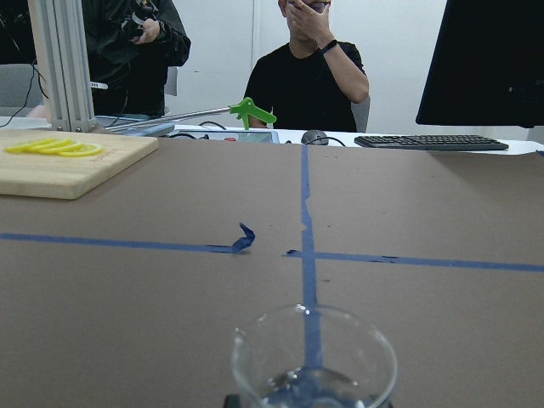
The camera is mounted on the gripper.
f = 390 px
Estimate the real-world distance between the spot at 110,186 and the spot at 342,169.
Around 30.2 cm.
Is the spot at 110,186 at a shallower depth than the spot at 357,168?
yes
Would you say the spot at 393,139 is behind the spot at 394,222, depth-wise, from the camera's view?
yes
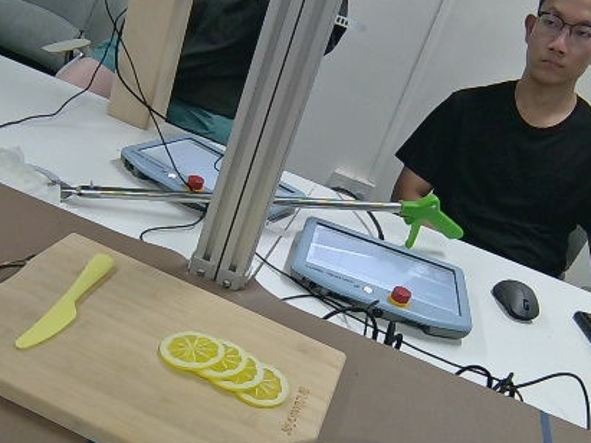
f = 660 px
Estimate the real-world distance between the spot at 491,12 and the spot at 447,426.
Around 204.8 cm.
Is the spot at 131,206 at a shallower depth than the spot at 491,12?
yes
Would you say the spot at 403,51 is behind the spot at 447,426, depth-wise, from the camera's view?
yes
